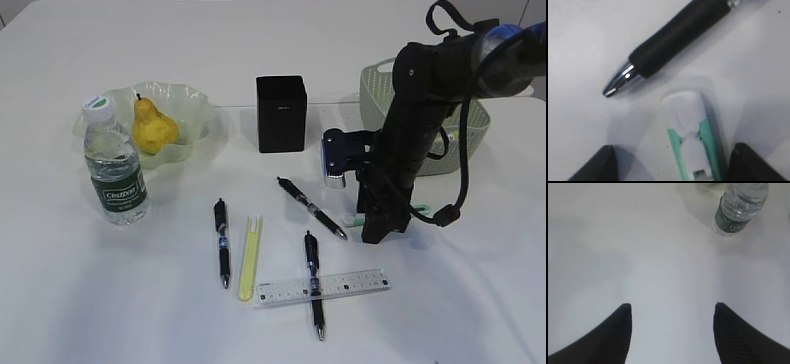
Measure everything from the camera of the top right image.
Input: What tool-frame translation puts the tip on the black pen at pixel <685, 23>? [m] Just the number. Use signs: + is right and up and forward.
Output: (0.005, 0.052, 0.002)
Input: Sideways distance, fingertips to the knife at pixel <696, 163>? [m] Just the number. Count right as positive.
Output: 0.009
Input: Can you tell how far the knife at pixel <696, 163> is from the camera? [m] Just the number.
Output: 0.111
